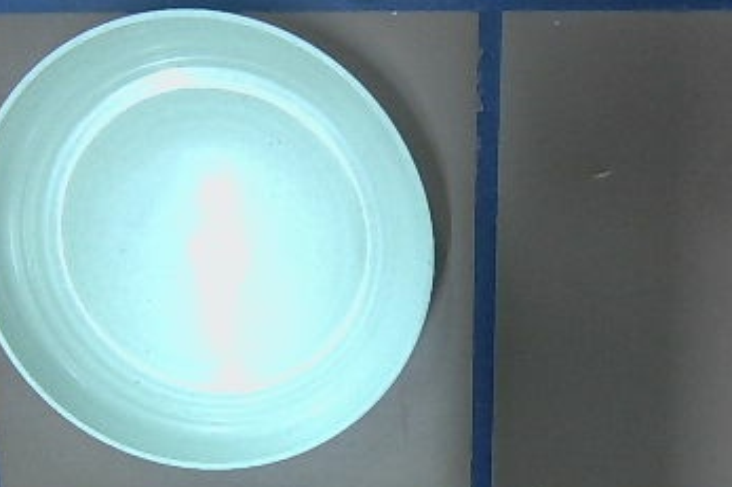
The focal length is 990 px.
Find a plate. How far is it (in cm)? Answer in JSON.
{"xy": [199, 228], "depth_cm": 43.6}
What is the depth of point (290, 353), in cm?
45.2
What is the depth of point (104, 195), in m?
0.430
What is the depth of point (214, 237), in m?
0.437
